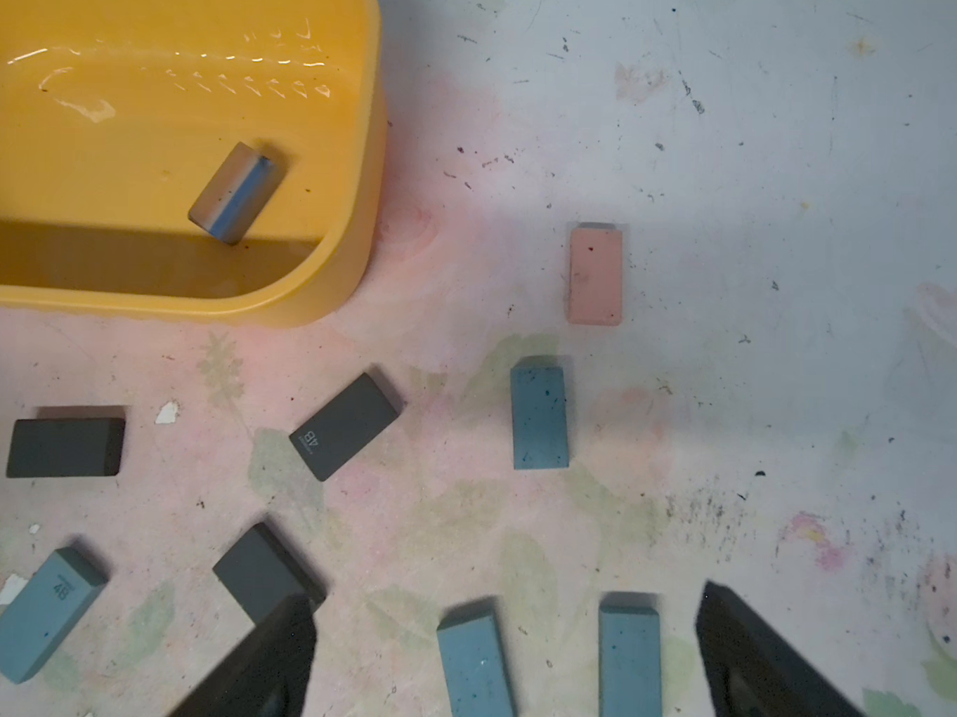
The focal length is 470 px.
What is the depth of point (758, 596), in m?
0.213
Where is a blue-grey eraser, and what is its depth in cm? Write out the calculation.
Pixel: (36, 621)
Edge pixels: (18, 595), (67, 634)
Apparent span = sqrt((67 - 18)**2 + (634 - 595)**2) = 63 px
Real span ~ 2.7 cm
Distance = focal length * real span / apparent span = 470 * 2.7 / 63 = 20.1 cm
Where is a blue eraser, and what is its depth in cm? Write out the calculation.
Pixel: (631, 627)
Edge pixels: (599, 672), (660, 672)
Apparent span = 660 - 599 = 61 px
Real span ~ 2.5 cm
Distance = focal length * real span / apparent span = 470 * 2.5 / 61 = 19.3 cm
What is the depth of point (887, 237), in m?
0.248
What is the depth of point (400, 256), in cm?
24.6
